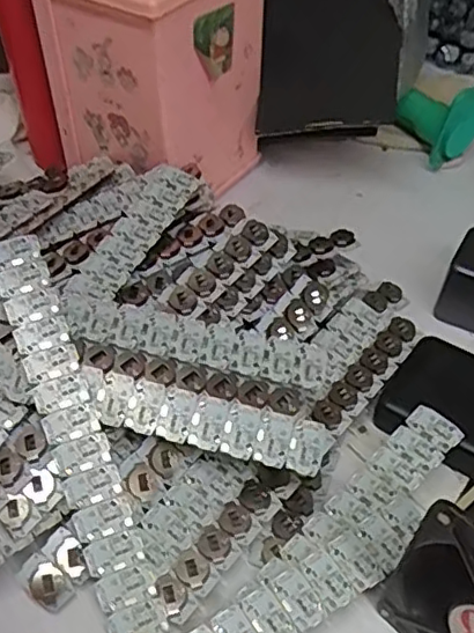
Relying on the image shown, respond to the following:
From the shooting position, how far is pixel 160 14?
42.6cm

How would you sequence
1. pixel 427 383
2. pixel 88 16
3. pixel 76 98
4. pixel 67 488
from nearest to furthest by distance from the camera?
1. pixel 67 488
2. pixel 427 383
3. pixel 88 16
4. pixel 76 98

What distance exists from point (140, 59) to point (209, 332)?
0.194 meters

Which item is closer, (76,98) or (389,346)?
(389,346)

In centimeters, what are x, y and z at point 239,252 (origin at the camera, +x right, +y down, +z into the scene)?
(0.1, -4.0, 43.2)

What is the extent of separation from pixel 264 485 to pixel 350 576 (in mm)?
70

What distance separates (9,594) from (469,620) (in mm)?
222

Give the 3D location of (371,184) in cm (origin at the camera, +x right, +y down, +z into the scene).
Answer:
(11.8, -11.4, 60.8)

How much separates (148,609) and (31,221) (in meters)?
0.275

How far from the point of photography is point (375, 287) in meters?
0.502

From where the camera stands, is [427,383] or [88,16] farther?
[88,16]

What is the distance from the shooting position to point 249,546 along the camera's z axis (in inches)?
13.80

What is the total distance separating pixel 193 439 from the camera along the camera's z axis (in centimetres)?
35.2

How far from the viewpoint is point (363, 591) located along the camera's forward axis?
0.326 metres

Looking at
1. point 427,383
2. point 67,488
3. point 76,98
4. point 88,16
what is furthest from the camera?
point 76,98

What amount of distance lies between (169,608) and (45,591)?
0.066 meters

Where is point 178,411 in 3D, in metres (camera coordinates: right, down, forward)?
(-0.032, 0.053, 0.357)

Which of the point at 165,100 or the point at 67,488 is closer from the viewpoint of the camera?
the point at 67,488

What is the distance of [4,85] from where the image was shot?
629 mm

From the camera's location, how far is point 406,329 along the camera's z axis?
0.453 metres

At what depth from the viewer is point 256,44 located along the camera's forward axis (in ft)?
1.730

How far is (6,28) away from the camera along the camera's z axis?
537mm

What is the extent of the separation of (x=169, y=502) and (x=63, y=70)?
13.09 inches
